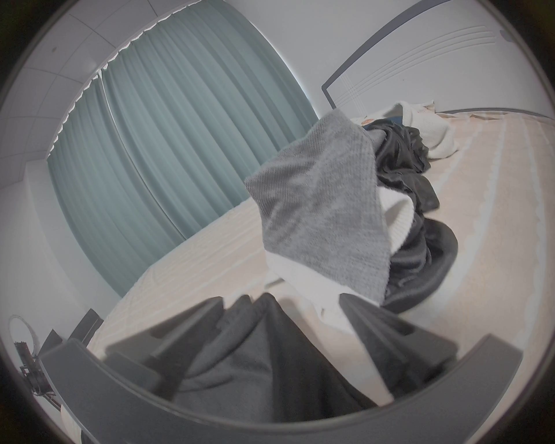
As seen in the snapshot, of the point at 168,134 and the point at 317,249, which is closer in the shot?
the point at 317,249

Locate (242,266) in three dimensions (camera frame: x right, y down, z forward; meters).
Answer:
(-0.060, 0.079, 0.252)

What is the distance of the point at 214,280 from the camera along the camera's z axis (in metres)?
0.26

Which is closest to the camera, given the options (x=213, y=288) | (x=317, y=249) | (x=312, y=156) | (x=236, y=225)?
(x=317, y=249)

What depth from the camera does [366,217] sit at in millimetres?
92

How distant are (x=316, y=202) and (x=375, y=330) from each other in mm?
119

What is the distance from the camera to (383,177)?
14.1cm

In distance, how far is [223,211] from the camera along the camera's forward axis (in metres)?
1.34

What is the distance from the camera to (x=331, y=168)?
0.412ft

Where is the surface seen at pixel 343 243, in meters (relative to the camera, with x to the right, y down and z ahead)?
(0.049, 0.016, 0.105)

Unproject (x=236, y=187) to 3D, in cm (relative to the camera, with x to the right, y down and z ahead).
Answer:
(-35.6, -30.8, 130.1)

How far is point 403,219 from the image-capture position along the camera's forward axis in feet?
0.27

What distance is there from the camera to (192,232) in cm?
134.5

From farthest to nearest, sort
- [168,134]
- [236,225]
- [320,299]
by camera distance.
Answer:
[168,134], [236,225], [320,299]

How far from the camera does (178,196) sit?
1232mm

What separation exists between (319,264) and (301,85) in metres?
1.79

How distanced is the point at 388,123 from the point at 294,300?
0.29 meters

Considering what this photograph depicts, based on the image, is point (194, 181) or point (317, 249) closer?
point (317, 249)

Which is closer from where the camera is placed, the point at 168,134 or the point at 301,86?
the point at 168,134

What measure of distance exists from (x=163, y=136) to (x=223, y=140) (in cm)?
57.5

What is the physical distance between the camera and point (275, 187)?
0.18 m

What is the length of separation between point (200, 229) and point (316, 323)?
1458 millimetres

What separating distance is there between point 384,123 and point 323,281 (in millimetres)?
260
